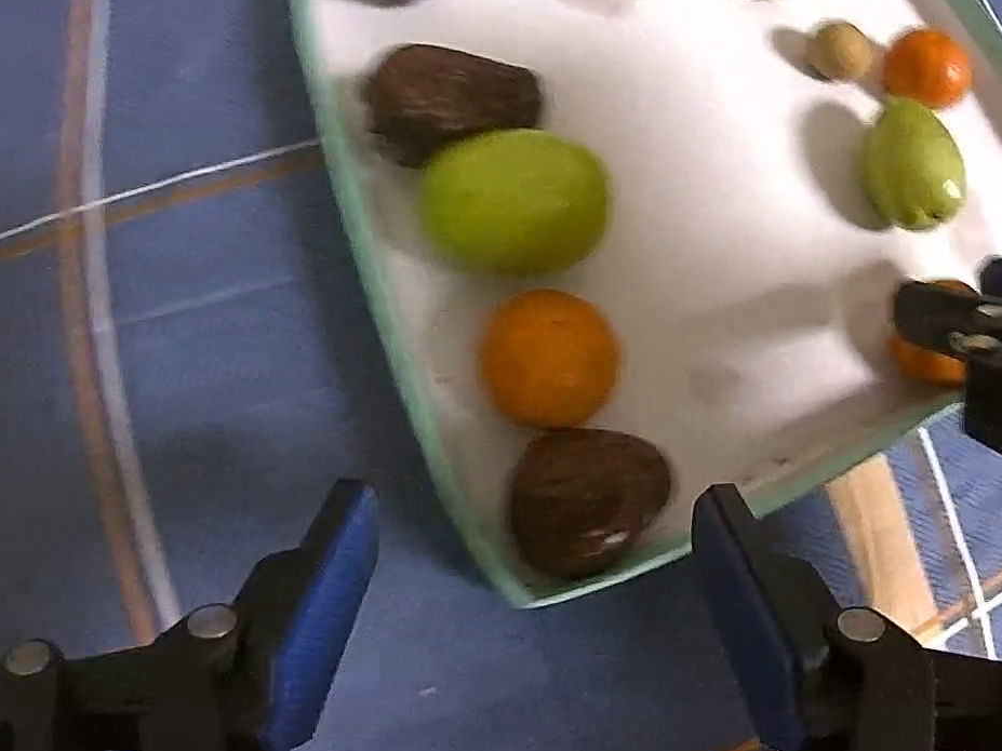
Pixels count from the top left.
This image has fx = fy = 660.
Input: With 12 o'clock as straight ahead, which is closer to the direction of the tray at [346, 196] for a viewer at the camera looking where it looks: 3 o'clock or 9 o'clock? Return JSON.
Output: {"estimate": "9 o'clock"}
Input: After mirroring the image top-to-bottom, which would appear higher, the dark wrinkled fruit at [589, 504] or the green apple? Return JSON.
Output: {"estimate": "the dark wrinkled fruit"}
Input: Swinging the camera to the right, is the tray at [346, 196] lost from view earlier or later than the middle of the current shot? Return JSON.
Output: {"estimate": "earlier"}
